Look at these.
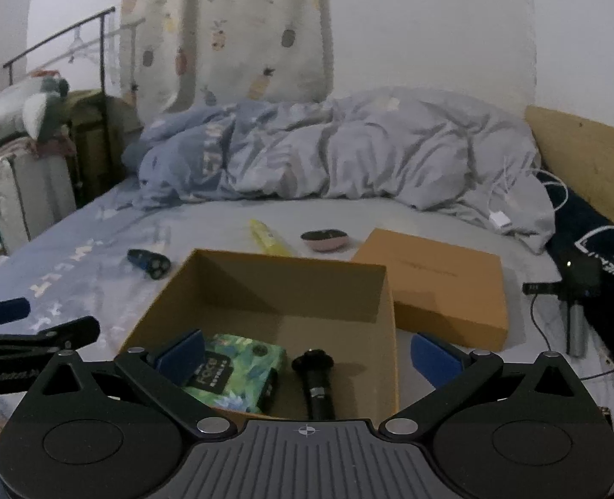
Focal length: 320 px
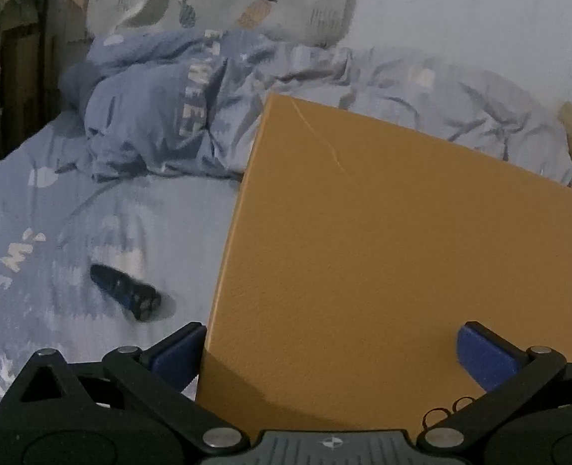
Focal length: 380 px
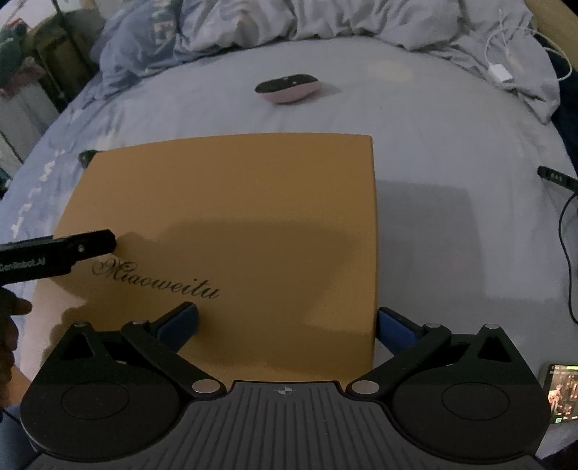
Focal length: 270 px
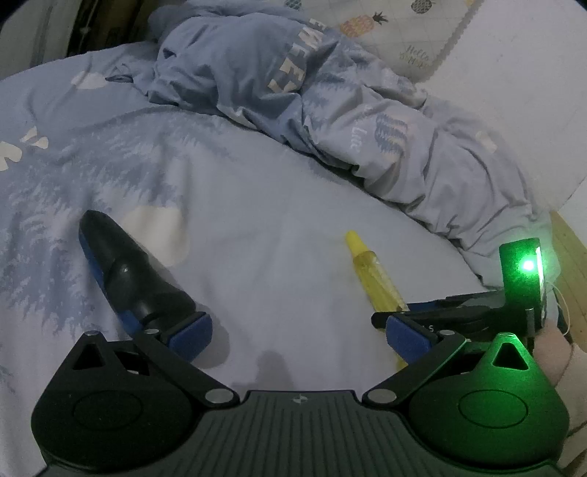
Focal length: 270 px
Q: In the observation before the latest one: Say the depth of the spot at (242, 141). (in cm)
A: The depth is 19.4 centimetres.
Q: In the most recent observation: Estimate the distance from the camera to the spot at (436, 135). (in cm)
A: I'd say 62.8 centimetres.
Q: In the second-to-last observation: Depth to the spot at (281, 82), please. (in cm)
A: The depth is 40.6 centimetres.
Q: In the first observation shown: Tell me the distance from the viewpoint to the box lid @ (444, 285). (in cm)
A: About 51.5 centimetres.
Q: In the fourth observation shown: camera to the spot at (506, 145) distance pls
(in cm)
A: 74.8 centimetres or so.
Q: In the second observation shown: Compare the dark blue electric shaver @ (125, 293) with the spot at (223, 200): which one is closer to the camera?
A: Closer: the dark blue electric shaver @ (125, 293)
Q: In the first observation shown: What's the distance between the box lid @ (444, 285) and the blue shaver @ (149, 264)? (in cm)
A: About 57.1 centimetres, straight-line.
